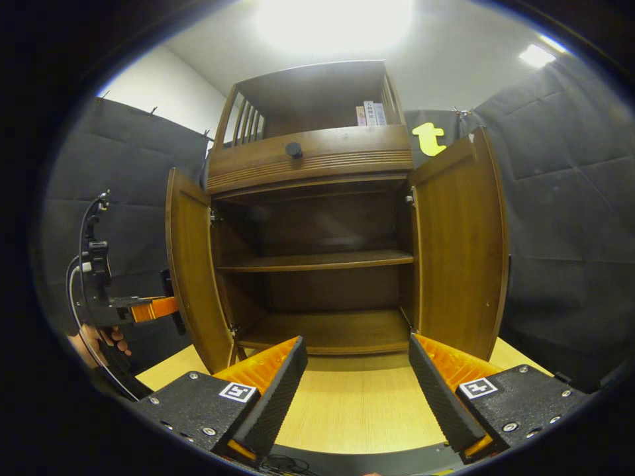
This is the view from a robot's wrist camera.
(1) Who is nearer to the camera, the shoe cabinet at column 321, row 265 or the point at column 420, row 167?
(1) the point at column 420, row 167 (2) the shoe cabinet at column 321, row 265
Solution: 1
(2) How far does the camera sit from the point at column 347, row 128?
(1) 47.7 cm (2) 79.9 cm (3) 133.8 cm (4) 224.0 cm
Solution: 1
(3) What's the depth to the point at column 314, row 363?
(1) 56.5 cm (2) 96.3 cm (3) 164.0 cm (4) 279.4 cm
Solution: 1
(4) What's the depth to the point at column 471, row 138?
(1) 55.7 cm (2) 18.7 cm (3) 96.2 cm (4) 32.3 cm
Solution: 2
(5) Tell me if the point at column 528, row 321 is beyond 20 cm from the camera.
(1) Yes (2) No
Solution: 1
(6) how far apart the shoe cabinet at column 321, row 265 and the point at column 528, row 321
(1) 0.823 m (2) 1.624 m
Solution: 1
